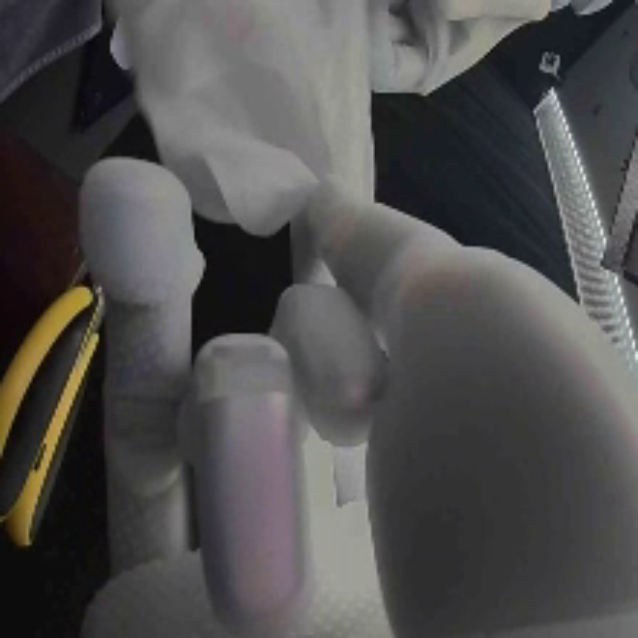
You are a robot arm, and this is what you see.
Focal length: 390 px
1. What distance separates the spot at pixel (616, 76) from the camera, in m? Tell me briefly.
From where the picture was taken, the spot at pixel (616, 76) is about 1.51 m away.
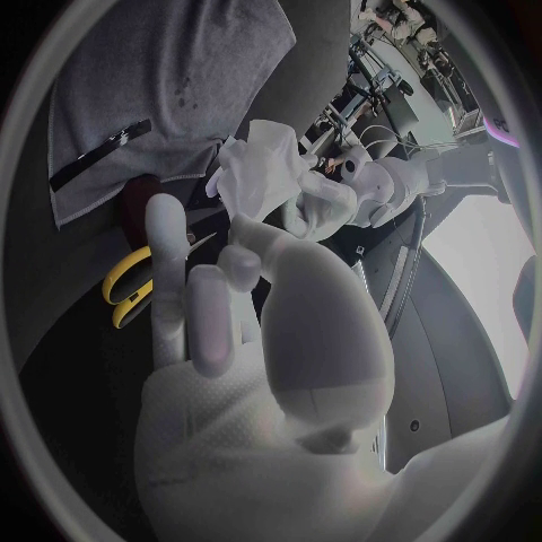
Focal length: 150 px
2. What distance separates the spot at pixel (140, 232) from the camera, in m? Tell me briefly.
From where the picture was taken, the spot at pixel (140, 232) is about 0.14 m away.
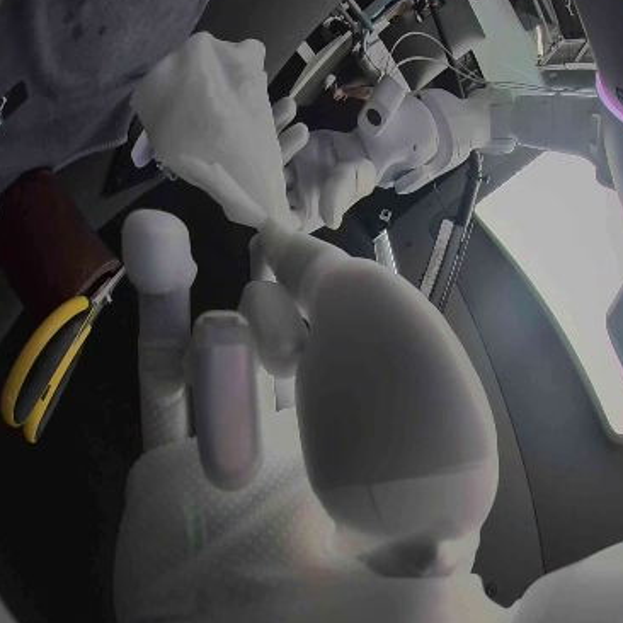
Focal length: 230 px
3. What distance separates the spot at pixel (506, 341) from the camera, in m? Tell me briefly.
From where the picture was taken, the spot at pixel (506, 341) is about 1.09 m away.
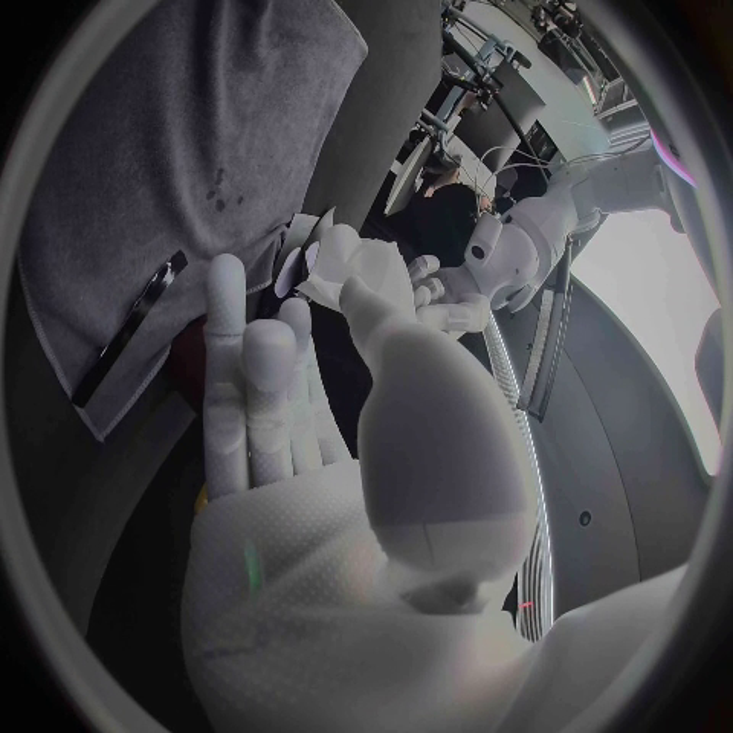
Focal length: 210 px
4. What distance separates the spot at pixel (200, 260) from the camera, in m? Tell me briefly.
From where the picture was taken, the spot at pixel (200, 260) is about 0.14 m away.
